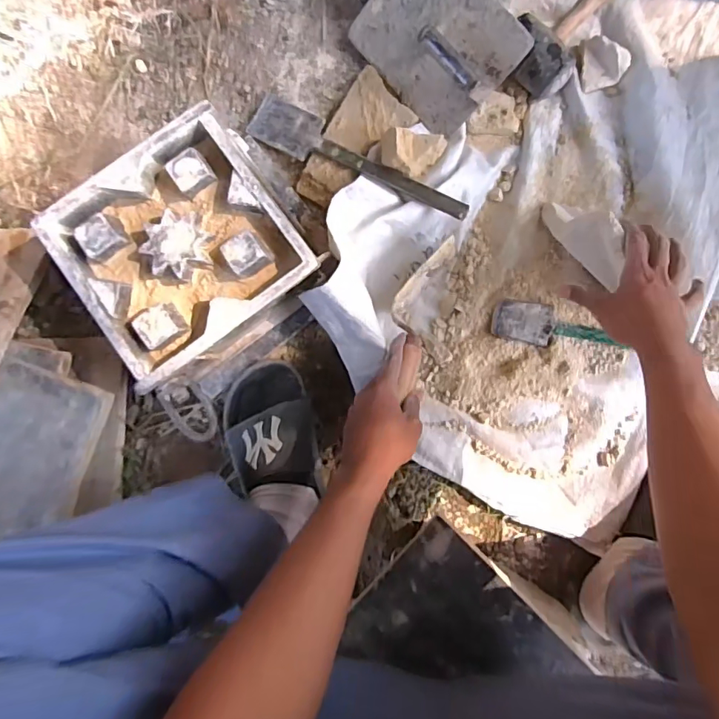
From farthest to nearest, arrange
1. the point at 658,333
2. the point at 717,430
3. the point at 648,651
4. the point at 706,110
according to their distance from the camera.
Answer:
1. the point at 706,110
2. the point at 648,651
3. the point at 658,333
4. the point at 717,430

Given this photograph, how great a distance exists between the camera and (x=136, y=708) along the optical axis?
364 millimetres

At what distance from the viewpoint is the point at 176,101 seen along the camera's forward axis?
68.3cm

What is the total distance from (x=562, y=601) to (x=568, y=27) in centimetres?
74.8

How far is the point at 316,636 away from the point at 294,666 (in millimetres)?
24

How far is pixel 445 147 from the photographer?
59.7 cm

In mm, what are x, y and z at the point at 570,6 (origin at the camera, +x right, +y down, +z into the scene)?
(289, -486, 583)

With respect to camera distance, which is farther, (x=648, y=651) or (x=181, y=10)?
(x=181, y=10)

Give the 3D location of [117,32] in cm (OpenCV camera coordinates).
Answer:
(-33.9, -46.9, 69.0)

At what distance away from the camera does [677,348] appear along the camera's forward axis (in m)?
0.419

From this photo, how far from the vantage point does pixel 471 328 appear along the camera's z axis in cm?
63.0

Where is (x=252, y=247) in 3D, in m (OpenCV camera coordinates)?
(-0.112, -0.127, 0.538)

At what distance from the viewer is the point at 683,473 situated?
1.202ft

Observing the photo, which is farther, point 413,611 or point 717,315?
point 717,315

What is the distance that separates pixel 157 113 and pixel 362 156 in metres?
0.309

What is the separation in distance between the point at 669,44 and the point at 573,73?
148mm

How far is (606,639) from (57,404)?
0.692 metres

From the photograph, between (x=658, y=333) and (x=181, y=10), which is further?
(x=181, y=10)

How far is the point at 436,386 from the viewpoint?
0.631 metres

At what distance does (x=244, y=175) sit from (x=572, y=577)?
62.0 centimetres

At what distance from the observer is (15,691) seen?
339mm

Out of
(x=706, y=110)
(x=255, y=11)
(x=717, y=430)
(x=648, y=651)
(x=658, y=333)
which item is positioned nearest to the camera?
(x=717, y=430)

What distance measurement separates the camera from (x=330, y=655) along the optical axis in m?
0.400
